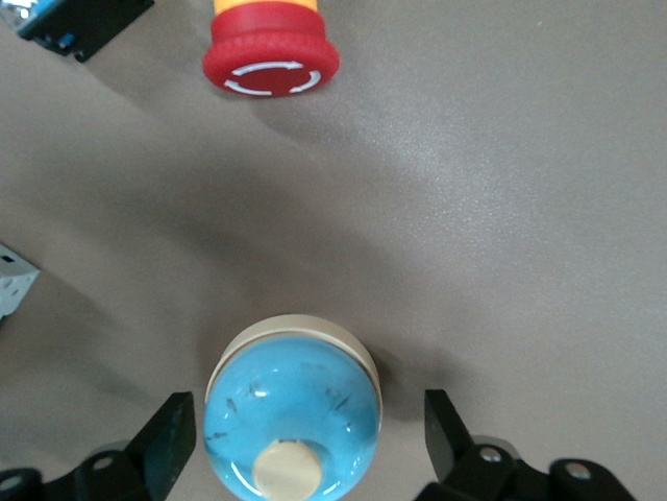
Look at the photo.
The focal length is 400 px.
To guard the red emergency button @ (272, 51) against a sideways collision with the white circuit breaker, on which side of the red emergency button @ (272, 51) should a bumper go, right or left?
=> left
Using top-left origin pixel coordinates, which of the red emergency button @ (272, 51) or the white circuit breaker has the minimum vertical coordinate?
=> the red emergency button
Seen from the camera, does reaching the red emergency button @ (272, 51) from its left put the hand between the white circuit breaker and the red emergency button @ (272, 51)?
=> yes
If a loop walks image rows from top to bottom, which of the red emergency button @ (272, 51) or the white circuit breaker does it hit last?
=> the white circuit breaker
